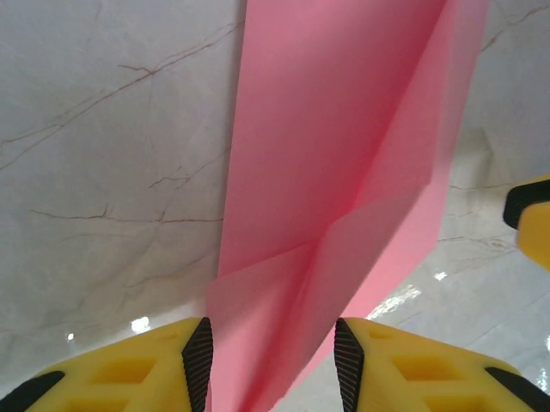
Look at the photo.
I'm trying to figure out if point <64, 184> or point <326, 375> is closer to the camera. Which?
Answer:
Closer: point <64, 184>
I'm trying to figure out if point <97, 87> or point <343, 247> is closer to the camera. Which?
Answer:
Closer: point <97, 87>
Depth to point <458, 116>, please. (in centimeters) Roughly is fine.
Answer:
Point <458, 116> sits about 13 cm away.
What's the depth of point <504, 210> in this frame, in centimeters? Roughly is fine.
Answer:
Roughly 13 cm from the viewpoint.
